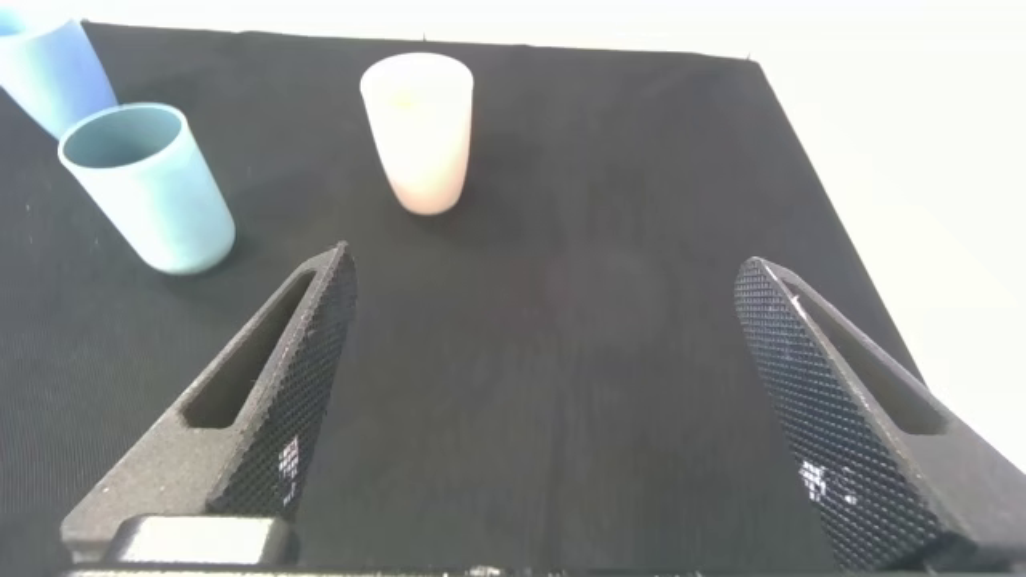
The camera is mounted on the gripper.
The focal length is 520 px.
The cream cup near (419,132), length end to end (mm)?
It measures roughly 120 millimetres.
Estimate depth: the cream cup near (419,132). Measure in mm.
About 355 millimetres.
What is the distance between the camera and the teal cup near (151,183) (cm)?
It's 31.6 centimetres away.
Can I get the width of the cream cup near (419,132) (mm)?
I'd say 71 millimetres.
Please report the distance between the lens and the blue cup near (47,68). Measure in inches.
Roughly 16.2 inches from the viewpoint.
